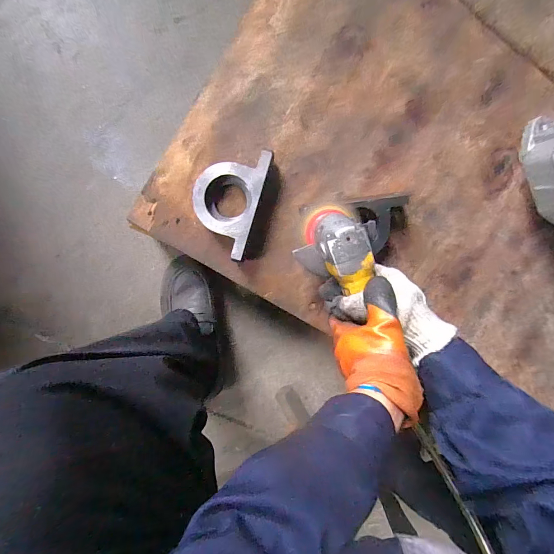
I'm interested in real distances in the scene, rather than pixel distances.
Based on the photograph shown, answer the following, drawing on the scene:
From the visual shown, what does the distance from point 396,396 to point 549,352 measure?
0.456 m

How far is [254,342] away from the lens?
62.8 centimetres

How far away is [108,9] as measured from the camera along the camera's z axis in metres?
0.519

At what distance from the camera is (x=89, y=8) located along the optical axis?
0.518 m

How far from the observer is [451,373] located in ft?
1.064

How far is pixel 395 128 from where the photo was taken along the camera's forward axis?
50.1 cm

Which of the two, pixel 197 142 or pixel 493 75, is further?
pixel 493 75

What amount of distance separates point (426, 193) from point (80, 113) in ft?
1.825

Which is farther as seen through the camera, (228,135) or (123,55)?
(123,55)

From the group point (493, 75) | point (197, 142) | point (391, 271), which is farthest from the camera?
point (493, 75)

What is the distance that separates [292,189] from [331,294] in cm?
17.6

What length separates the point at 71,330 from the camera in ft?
1.997

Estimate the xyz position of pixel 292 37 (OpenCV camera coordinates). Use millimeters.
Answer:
(21, -326, 457)

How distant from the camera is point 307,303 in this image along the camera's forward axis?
1.681 ft

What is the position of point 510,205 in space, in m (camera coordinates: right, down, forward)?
(0.373, -0.114, 0.536)

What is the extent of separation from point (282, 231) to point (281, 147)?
11.8 cm

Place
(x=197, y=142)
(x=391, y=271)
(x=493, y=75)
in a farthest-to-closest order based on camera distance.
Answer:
(x=493, y=75)
(x=197, y=142)
(x=391, y=271)

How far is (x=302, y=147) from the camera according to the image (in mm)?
482

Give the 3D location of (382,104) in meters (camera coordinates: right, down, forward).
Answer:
(0.156, -0.254, 0.494)

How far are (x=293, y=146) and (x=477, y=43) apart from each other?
1.037 ft

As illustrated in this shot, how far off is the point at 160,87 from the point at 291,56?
0.711 ft

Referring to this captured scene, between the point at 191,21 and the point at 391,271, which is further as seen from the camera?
the point at 191,21

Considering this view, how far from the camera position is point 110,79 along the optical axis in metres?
0.524
